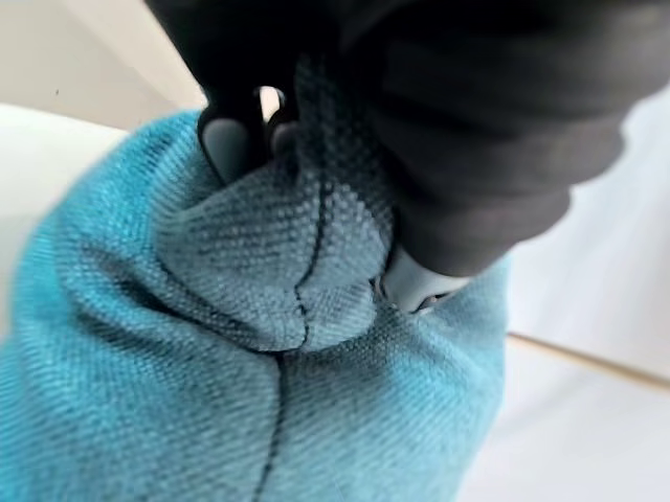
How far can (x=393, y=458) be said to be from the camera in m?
0.086

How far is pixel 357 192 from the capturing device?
7.1 cm

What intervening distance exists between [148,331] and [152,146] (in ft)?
0.150

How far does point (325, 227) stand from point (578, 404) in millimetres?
1037

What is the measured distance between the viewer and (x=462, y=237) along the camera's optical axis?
68mm

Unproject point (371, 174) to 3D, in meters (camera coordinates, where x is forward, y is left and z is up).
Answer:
(0.071, -0.006, 0.019)

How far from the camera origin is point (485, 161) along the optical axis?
57 millimetres

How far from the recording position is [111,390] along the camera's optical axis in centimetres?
7.4

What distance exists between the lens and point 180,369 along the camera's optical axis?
0.246 ft

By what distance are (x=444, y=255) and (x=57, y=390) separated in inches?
3.75

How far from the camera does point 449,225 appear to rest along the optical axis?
0.220 ft

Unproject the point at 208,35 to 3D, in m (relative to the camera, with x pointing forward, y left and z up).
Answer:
(0.061, 0.026, 0.043)

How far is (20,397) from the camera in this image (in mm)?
75

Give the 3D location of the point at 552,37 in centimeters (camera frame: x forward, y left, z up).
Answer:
(4.4, -2.9, 3.1)

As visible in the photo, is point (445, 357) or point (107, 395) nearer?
point (107, 395)

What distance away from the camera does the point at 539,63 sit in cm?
4.6

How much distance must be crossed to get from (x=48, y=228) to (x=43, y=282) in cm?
1.4

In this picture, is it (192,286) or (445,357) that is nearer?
(192,286)
